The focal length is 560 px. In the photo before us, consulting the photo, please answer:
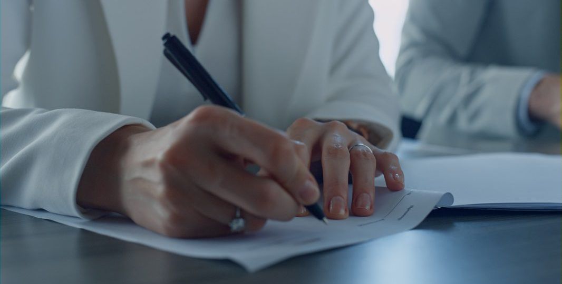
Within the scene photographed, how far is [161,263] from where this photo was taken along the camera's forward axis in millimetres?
313

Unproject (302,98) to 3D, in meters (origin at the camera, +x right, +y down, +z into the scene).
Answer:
(0.03, -0.07, 0.86)

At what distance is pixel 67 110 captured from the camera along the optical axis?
455 mm

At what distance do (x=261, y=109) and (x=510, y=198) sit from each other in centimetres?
45

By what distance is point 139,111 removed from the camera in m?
0.72

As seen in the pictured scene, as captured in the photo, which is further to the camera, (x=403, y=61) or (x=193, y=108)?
(x=403, y=61)

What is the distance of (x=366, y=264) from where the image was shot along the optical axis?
1.06 feet

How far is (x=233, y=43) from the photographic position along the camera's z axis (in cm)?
84

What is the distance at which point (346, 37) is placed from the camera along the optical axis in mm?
942

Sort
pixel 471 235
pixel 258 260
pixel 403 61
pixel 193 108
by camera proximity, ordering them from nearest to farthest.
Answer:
pixel 258 260 < pixel 471 235 < pixel 193 108 < pixel 403 61

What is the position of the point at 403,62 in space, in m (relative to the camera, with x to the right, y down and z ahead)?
(0.36, -0.23, 1.65)

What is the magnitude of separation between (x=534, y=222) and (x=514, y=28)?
1.36m

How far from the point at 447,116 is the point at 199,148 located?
1.24 metres

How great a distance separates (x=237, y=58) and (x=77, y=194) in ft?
1.58

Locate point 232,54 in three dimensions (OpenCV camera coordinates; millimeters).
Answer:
(-72, -130, 843)

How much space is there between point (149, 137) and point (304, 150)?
11 centimetres

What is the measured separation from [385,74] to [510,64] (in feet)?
3.07

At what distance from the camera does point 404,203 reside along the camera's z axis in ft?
1.49

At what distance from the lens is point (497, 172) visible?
642 millimetres

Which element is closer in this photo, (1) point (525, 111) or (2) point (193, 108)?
(2) point (193, 108)

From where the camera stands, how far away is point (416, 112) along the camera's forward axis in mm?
1546

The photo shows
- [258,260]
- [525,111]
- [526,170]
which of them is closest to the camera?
[258,260]

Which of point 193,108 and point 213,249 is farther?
point 193,108
